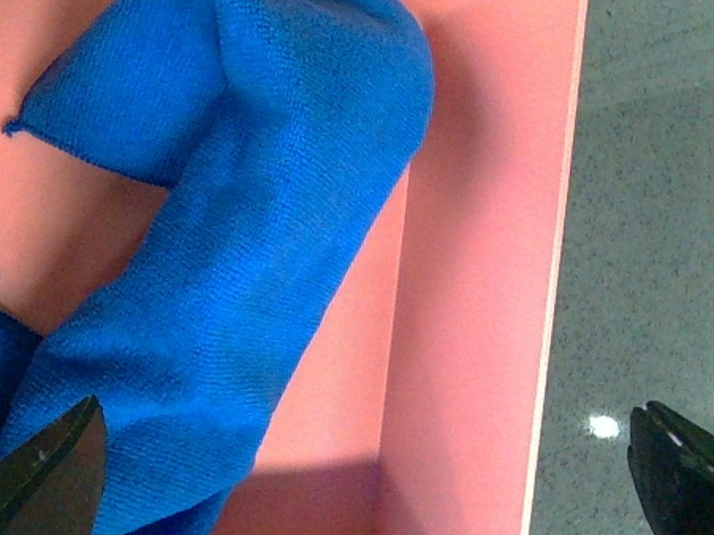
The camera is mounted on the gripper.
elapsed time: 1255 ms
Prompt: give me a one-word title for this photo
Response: cloth

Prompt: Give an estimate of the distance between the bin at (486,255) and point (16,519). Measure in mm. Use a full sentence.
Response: In the real scene, the bin at (486,255) and point (16,519) are separated by 258 mm, point to point.

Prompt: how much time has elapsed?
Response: 1255 ms have elapsed.

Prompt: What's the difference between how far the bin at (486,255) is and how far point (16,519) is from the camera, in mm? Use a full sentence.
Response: How much farther the bin at (486,255) is than point (16,519) from the camera: 234 mm.

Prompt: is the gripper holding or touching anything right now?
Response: no, its jaws are open and don't seem to be gripping anything.

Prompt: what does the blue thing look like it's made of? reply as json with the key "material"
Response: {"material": "fabric"}

